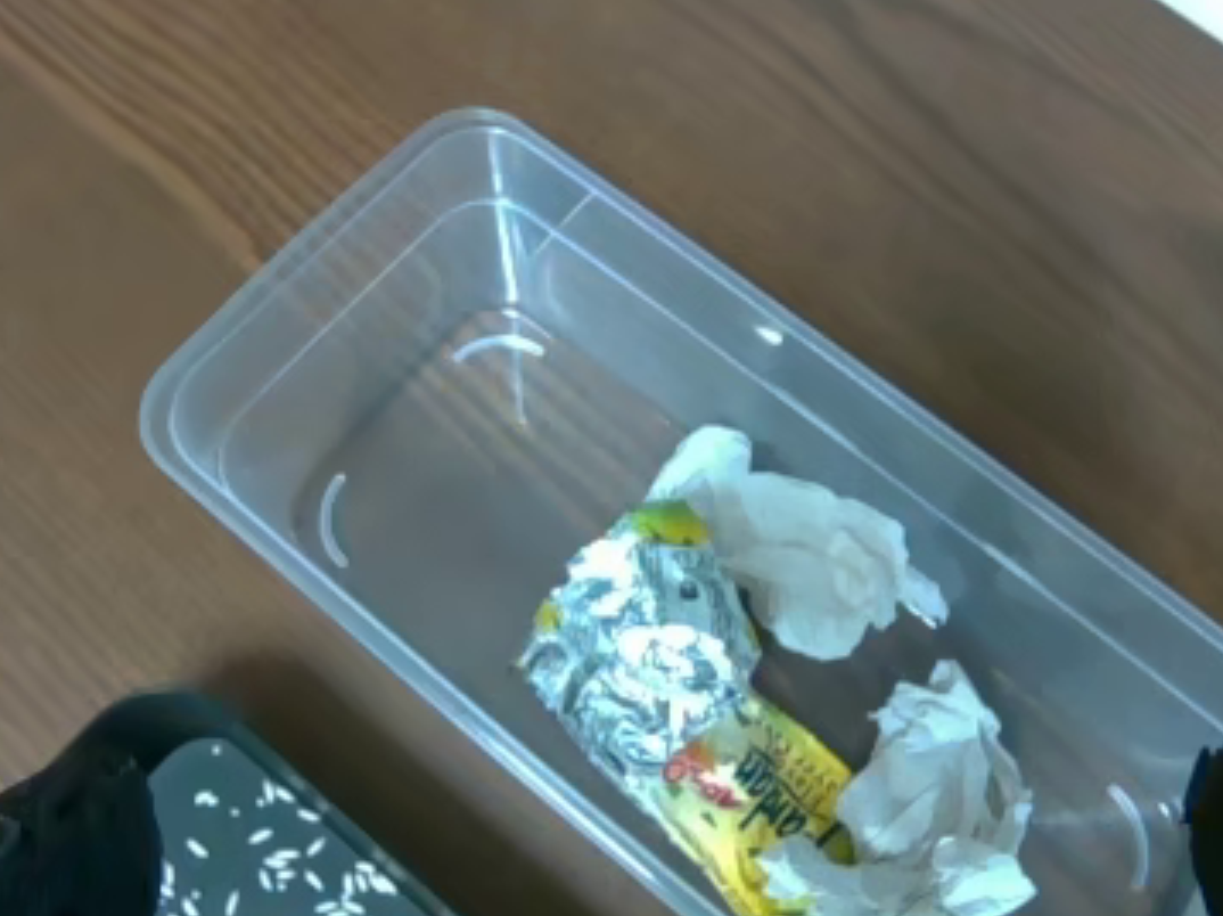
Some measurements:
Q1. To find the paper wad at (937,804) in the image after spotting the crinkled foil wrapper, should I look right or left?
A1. right

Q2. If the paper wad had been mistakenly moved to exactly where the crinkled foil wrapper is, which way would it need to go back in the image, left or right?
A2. right

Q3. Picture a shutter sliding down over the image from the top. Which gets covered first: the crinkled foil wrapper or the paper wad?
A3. the crinkled foil wrapper

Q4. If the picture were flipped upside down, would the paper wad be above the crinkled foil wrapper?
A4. yes

